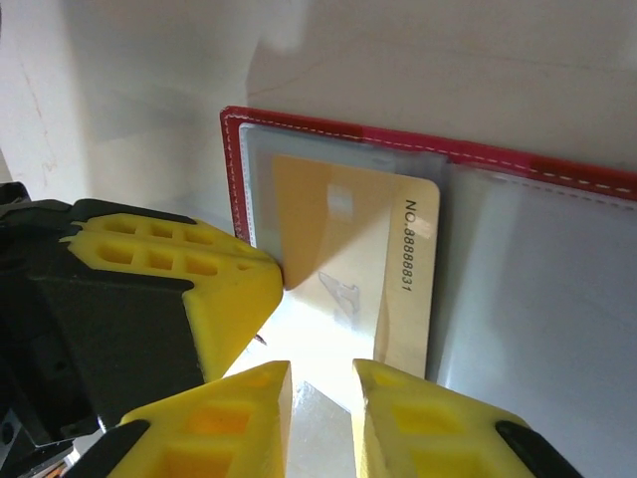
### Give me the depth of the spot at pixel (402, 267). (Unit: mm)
102mm

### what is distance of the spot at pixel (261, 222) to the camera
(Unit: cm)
13.8cm

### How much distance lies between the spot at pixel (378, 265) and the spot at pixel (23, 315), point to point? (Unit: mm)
93mm

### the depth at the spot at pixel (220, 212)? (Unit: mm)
174mm

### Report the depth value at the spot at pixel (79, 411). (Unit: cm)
11.8cm

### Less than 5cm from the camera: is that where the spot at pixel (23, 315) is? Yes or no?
no

